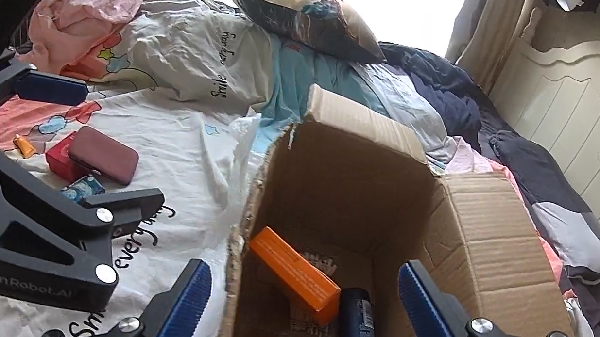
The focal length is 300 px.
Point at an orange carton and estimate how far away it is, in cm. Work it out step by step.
Position in the image: (294, 275)
Edges: (285, 287), (308, 262)
Apparent span = sqrt((308 - 285)^2 + (287 - 262)^2) = 34 px
Real span: about 2.5 cm
Depth = focal length * real span / apparent span = 300 * 2.5 / 34 = 22.1 cm
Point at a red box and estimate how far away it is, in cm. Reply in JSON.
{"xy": [60, 161], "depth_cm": 30.8}
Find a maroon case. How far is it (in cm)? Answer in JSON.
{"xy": [104, 154], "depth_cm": 34.4}
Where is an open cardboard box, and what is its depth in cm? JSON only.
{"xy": [473, 232], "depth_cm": 22.6}
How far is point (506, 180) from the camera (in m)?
0.272
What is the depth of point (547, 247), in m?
0.443
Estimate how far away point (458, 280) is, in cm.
20.8
